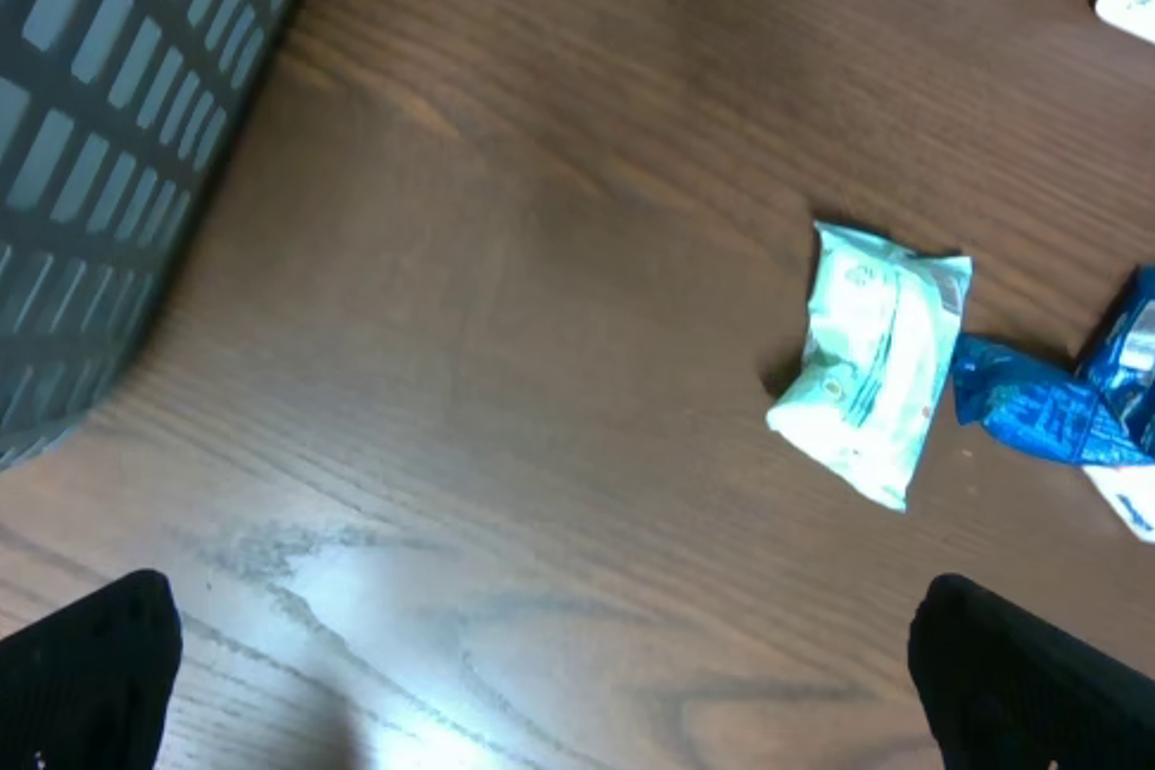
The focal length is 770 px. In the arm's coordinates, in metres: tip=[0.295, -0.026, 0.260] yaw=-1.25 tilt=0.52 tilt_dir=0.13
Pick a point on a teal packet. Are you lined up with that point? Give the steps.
Teal packet: at (854, 412)
Where the gripper would land: (474, 443)
Error right in the image ≈ 0.168 m
Error up in the image ≈ 0.017 m
Image right, in the arm's axes = (cos(yaw), sin(yaw)) = (cos(-1.25), sin(-1.25)) = (0.315, -0.949)
Image up, in the arm's axes = (-sin(yaw), cos(yaw)) = (0.949, 0.315)
Move = error right × image right + error up × image up = 0.168 × (0.315, -0.949) + 0.017 × (0.949, 0.315) = (0.069, -0.154) m
Target = tip + move = (0.295, -0.026) + (0.069, -0.154) = (0.364, -0.180) m
Distance to move = √(0.069² + (-0.154)²) = 0.169 m
Lined up (within 0.02 m)? 0.169 ≥ 0.02, so no
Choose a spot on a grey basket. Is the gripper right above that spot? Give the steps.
Grey basket: at (20, 53)
Where the gripper would land: (474, 443)
Error right in the image ≈ -0.110 m
Error up in the image ≈ 0.103 m
Image right, in the arm's axes = (cos(yaw), sin(yaw)) = (cos(-1.25), sin(-1.25)) = (0.315, -0.949)
Image up, in the arm's axes = (-sin(yaw), cos(yaw)) = (0.949, 0.315)
Move = error right × image right + error up × image up = -0.110 × (0.315, -0.949) + 0.103 × (0.949, 0.315) = (0.063, 0.137) m
Target = tip + move = (0.295, -0.026) + (0.063, 0.137) = (0.358, 0.111) m
Distance to move = √(0.063² + 0.137²) = 0.151 m
Lined up (within 0.02 m)? 0.151 ≥ 0.02, so no
